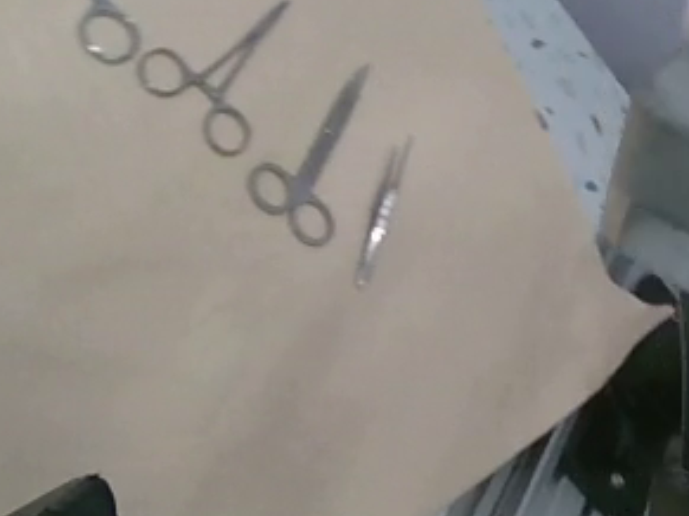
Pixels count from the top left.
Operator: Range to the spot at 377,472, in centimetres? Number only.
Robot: 45.3
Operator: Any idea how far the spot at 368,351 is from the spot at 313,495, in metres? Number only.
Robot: 0.087
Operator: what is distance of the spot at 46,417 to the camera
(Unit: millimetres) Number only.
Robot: 367
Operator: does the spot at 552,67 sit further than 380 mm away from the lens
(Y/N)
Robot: Y
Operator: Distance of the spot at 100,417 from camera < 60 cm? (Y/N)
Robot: Y
